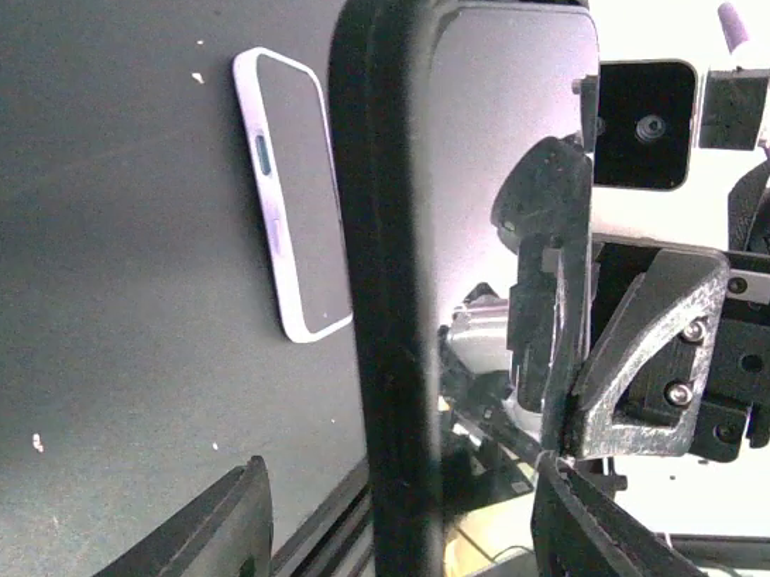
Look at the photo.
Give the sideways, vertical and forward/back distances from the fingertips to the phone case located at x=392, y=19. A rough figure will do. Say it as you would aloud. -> left by zero centimetres / up by seven centimetres / forward by zero centimetres
